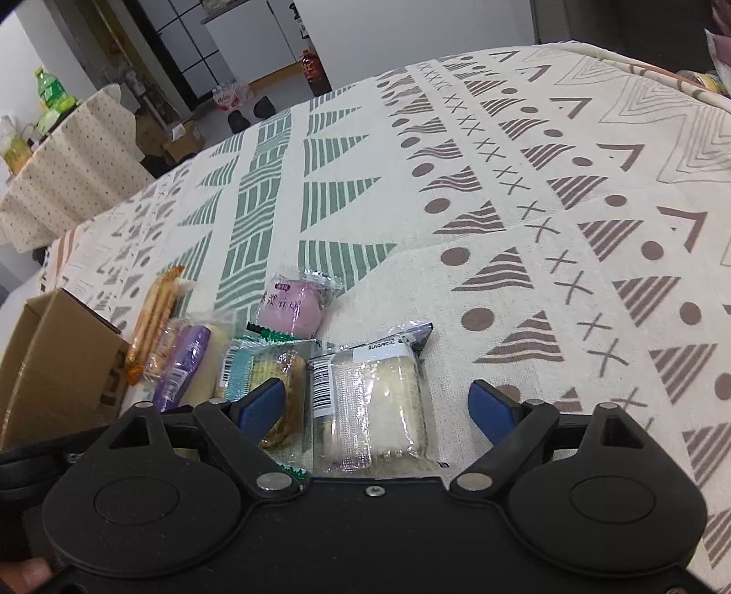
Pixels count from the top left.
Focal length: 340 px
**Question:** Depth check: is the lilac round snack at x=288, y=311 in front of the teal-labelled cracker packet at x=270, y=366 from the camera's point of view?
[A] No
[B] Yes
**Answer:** A

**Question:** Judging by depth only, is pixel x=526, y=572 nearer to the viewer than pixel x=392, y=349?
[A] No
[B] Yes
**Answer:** B

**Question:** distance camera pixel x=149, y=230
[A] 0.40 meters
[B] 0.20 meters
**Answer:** A

